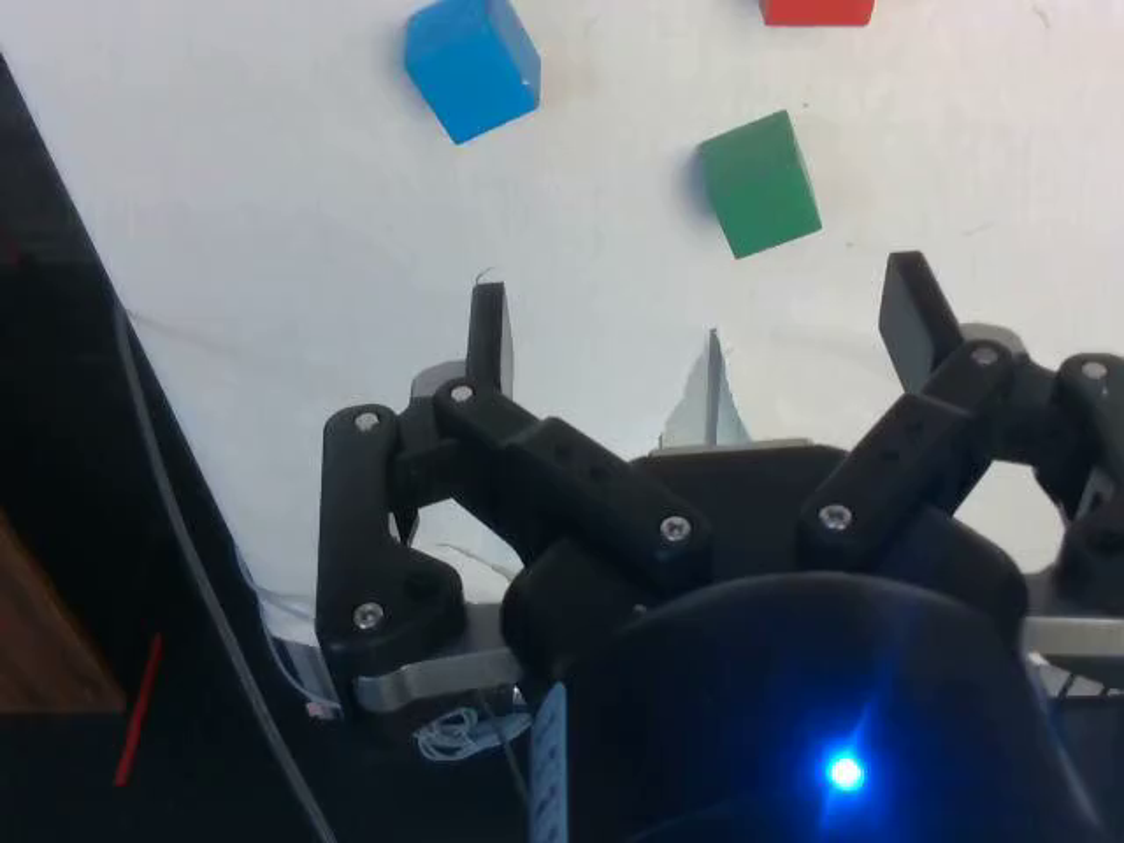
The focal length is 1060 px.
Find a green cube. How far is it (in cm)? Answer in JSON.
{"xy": [759, 185], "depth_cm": 56.5}
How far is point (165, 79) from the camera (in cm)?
57.6
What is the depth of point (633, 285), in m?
0.675
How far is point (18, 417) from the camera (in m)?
1.460
